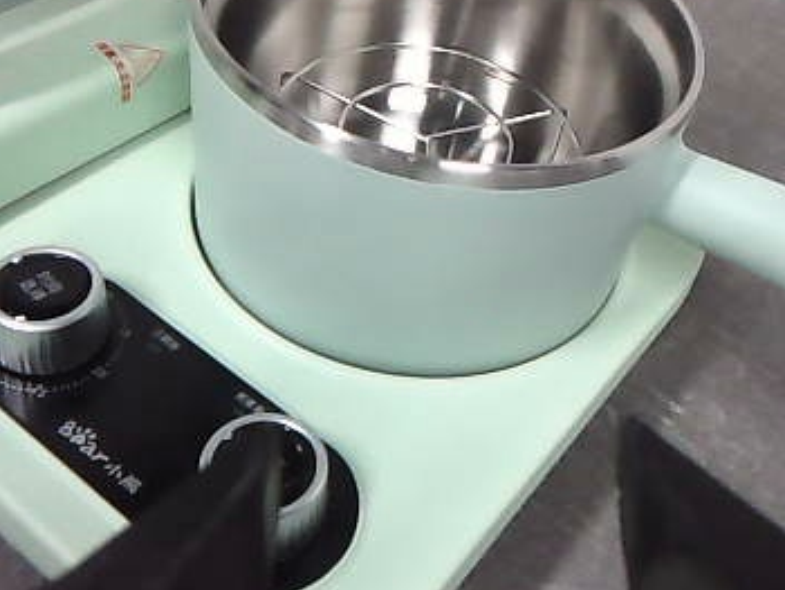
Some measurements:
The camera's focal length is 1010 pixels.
Operator: How far the fingers are from the small mint-green steamer located at (x=445, y=93)? (Unit: meters) Answer in JSON.
Robot: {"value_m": 0.251}
